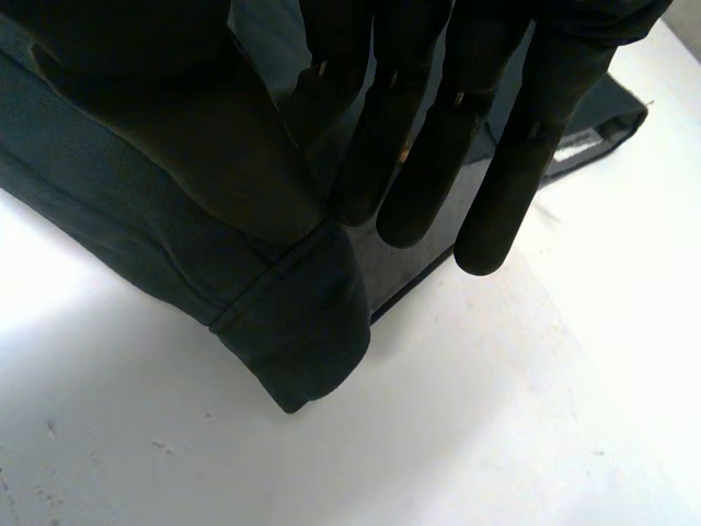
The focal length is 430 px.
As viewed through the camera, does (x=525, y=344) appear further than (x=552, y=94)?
Yes

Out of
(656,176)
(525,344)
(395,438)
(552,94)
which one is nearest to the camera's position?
(552,94)

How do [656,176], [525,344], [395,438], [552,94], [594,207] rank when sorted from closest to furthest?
[552,94] → [395,438] → [525,344] → [594,207] → [656,176]

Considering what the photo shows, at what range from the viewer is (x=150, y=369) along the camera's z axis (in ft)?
0.464

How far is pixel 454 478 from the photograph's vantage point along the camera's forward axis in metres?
0.169

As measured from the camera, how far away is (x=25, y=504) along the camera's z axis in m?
0.117

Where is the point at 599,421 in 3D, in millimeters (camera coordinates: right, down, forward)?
(127, 81, 214)

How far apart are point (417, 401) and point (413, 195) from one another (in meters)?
0.092

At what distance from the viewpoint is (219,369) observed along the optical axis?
0.150m

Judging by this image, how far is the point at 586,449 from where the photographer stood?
0.203 meters

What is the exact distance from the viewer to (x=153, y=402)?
13.8cm

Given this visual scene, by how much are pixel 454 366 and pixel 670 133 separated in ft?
1.264

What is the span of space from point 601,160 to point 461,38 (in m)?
0.276

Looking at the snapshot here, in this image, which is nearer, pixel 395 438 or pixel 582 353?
pixel 395 438

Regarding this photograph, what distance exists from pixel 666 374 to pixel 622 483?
0.085m

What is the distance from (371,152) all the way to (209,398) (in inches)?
3.80

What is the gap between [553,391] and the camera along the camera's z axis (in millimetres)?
210

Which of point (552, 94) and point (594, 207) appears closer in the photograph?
point (552, 94)

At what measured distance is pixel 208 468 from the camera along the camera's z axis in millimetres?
137

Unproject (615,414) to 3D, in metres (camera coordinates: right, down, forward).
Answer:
(0.139, 0.080, 0.221)

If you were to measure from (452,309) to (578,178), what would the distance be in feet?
0.571

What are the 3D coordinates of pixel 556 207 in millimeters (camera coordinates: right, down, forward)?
(137, -34, 279)

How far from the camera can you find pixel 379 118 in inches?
5.02
